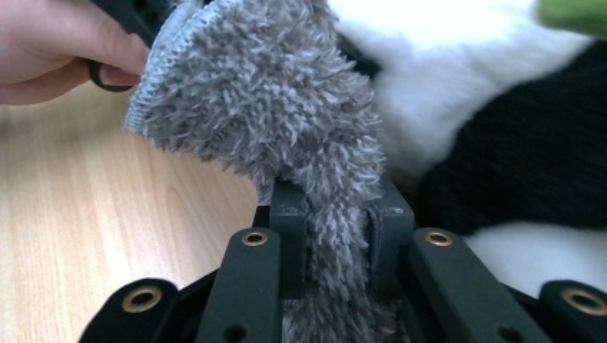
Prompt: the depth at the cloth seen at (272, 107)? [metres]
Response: 0.082 m

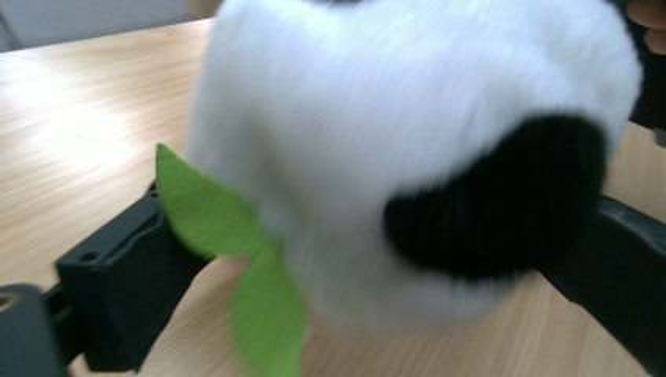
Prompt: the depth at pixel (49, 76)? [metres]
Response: 0.287 m

